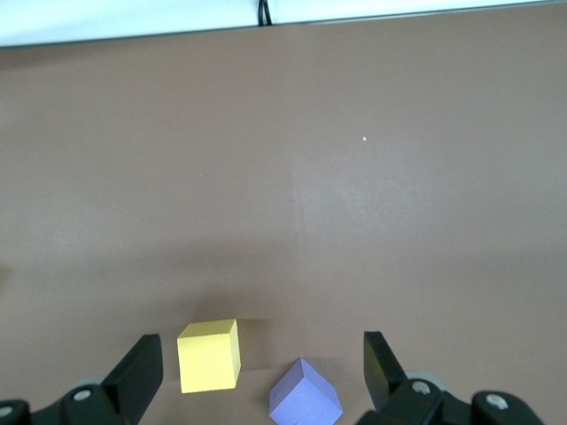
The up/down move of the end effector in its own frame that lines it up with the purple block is 17 centimeters down.
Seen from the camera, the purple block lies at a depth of 38 centimeters.
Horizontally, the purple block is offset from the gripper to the right.
